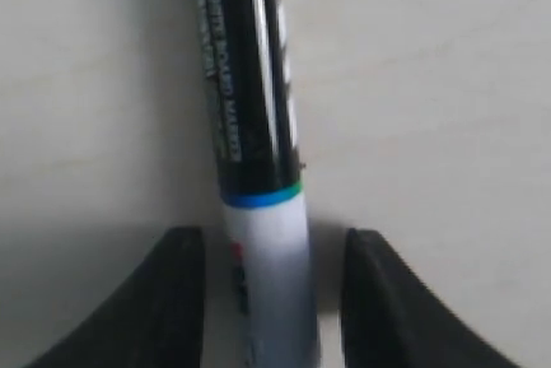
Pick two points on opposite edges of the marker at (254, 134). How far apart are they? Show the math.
Physical size ≈ 1.4 cm
Edges: (212, 141), (295, 129)
Apparent size = √((295 - 212)² + (141 - 129)²) = 84 px
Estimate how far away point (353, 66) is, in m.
0.113
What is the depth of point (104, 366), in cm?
7.2
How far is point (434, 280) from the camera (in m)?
0.125
